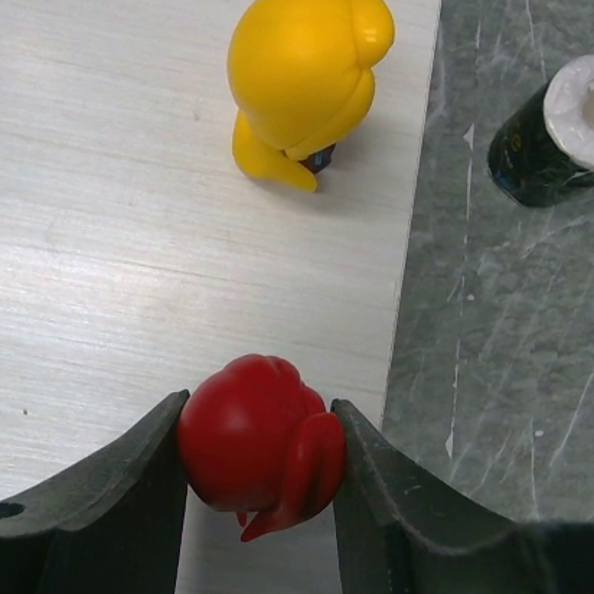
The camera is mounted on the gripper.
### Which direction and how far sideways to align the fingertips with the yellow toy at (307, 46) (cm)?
right by 1.0

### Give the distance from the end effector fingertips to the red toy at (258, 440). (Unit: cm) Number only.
3.4

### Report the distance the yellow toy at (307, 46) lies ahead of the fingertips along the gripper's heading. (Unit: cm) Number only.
4.5

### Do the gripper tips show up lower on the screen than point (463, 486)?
no

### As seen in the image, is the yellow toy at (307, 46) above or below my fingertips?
above

